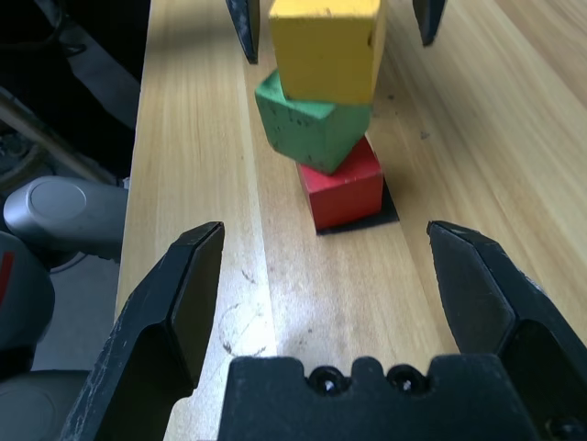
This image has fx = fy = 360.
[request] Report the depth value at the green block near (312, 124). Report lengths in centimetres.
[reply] approximately 15 centimetres
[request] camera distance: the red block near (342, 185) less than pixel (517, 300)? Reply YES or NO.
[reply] NO
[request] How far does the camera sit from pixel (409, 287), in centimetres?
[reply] approximately 18 centimetres
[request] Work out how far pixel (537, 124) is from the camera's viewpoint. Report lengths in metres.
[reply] approximately 0.21 metres
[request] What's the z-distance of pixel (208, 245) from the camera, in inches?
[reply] approximately 4 inches
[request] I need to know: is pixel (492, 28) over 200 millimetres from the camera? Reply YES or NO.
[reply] YES
